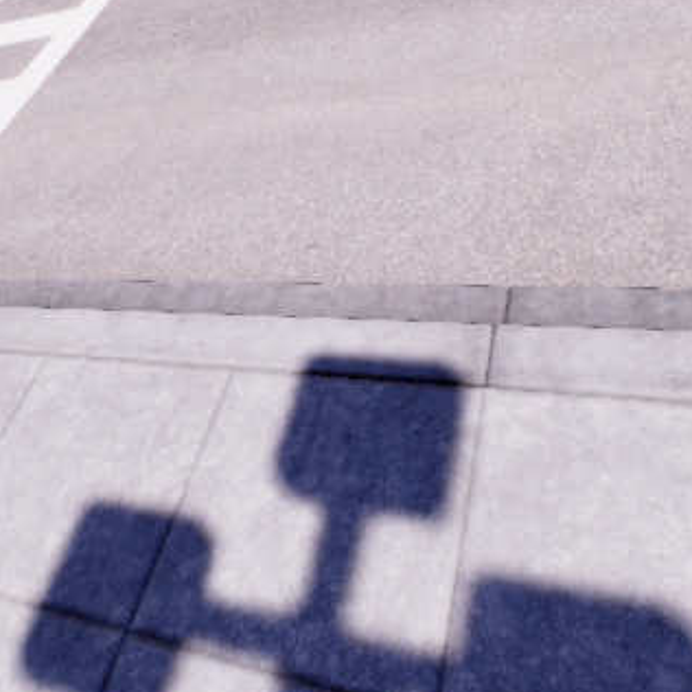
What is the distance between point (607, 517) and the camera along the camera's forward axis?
2.66 meters

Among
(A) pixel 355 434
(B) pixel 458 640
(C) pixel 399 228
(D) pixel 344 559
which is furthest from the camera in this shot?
(C) pixel 399 228

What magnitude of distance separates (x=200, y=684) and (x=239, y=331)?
1619 mm

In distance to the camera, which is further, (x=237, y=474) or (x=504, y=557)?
(x=237, y=474)

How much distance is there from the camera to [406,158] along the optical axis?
14.9 ft

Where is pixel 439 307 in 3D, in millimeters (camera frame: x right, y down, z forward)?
(467, -216, 3659)

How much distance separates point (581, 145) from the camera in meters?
4.15

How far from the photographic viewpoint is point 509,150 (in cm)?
430

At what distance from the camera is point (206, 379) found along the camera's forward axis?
356 centimetres

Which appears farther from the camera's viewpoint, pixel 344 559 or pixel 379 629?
pixel 344 559

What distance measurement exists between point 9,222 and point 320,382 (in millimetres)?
3586

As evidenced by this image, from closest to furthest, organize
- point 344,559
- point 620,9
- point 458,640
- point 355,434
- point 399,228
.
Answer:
1. point 458,640
2. point 344,559
3. point 355,434
4. point 399,228
5. point 620,9

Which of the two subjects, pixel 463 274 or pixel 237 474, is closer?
pixel 237 474

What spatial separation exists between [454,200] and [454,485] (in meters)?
1.93

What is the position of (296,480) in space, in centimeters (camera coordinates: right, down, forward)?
(-22, 56, 309)

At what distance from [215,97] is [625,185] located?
343 centimetres

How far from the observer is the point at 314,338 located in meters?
3.48

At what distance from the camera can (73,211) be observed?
17.4 feet

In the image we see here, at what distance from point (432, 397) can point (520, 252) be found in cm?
114

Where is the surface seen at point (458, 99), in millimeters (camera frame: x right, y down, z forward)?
(765, -1712, 4731)

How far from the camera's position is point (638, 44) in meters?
4.53

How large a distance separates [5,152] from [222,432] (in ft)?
14.8

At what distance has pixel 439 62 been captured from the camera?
506cm
